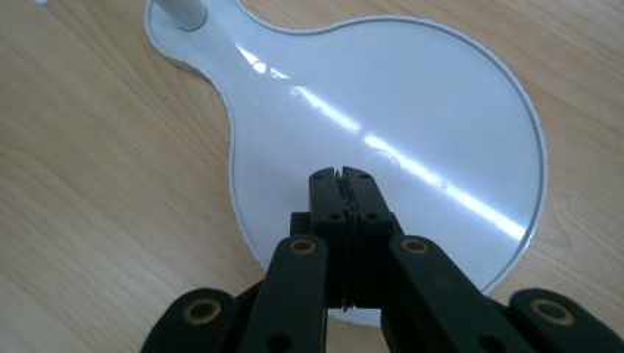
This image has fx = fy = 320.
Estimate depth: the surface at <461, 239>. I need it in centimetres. 16.8
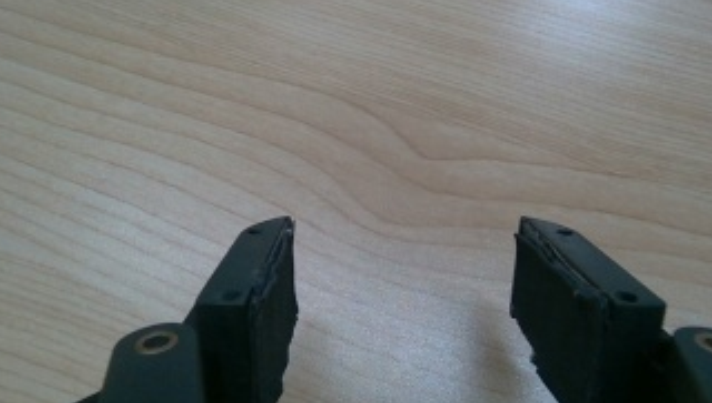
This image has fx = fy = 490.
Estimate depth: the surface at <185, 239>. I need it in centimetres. 13.6
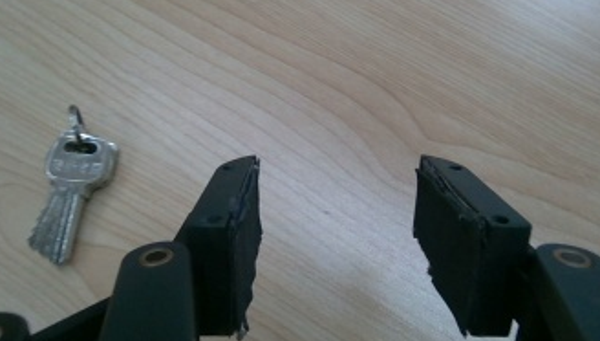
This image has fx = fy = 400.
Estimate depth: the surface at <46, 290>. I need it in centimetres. 15.5
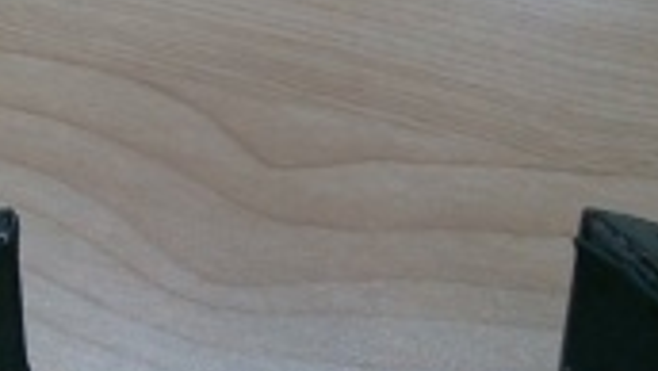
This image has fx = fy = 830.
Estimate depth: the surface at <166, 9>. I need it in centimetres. 16.8
